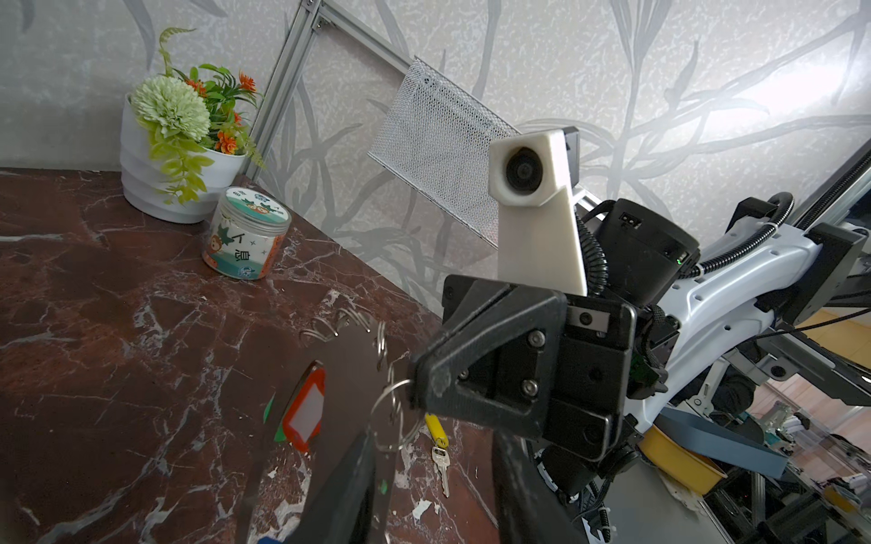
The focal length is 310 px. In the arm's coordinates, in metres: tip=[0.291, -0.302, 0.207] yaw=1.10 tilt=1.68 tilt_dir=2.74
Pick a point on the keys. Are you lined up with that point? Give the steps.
Keys: pixel (440, 463)
Going straight down, the gripper lands at: (403, 484)
Gap right in the image ≈ 0.138 m
Gap up in the image ≈ 0.199 m
Image right, in the arm's axes = (cos(yaw), sin(yaw)) = (cos(1.10), sin(1.10)) = (0.454, 0.891)
Image up, in the arm's axes = (-sin(yaw), cos(yaw)) = (-0.891, 0.454)
Move = gap right * image right + gap up * image up = 0.138 * (0.454, 0.891) + 0.199 * (-0.891, 0.454) = (-0.115, 0.213) m
Goal = tip + move = (0.291, -0.302) + (-0.115, 0.213) = (0.176, -0.089) m
Length of the move = sqrt((-0.115)^2 + 0.213^2) = 0.242 m
Lined up (within 0.02 m)? 0.242 >= 0.02, so no
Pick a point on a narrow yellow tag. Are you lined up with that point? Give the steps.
Narrow yellow tag: pixel (434, 426)
Going straight down, the gripper lands at: (403, 484)
Gap right in the image ≈ 0.128 m
Gap up in the image ≈ 0.242 m
Image right, in the arm's axes = (cos(yaw), sin(yaw)) = (cos(1.10), sin(1.10)) = (0.454, 0.891)
Image up, in the arm's axes = (-sin(yaw), cos(yaw)) = (-0.891, 0.454)
Move = gap right * image right + gap up * image up = 0.128 * (0.454, 0.891) + 0.242 * (-0.891, 0.454) = (-0.158, 0.224) m
Goal = tip + move = (0.291, -0.302) + (-0.158, 0.224) = (0.133, -0.078) m
Length of the move = sqrt((-0.158)^2 + 0.224^2) = 0.274 m
Lined up (within 0.02 m)? 0.274 >= 0.02, so no
